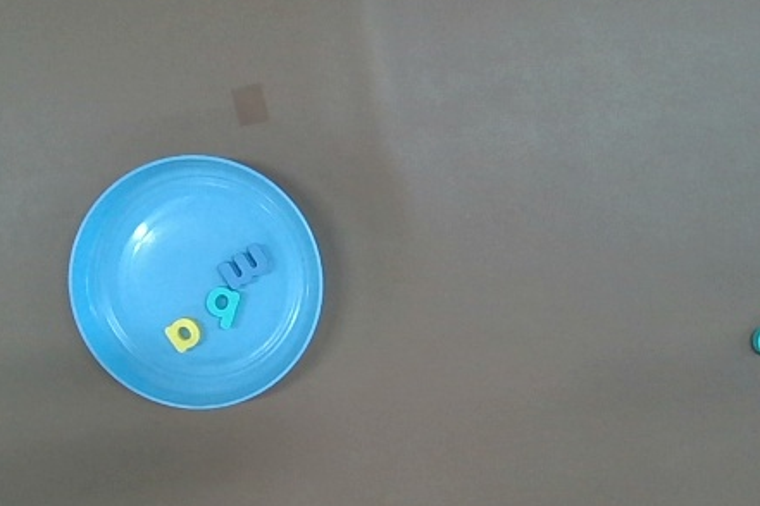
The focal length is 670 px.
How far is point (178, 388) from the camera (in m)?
0.54
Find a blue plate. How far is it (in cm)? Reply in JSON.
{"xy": [169, 233], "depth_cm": 53.2}
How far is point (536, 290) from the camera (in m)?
0.54
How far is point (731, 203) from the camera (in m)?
0.53
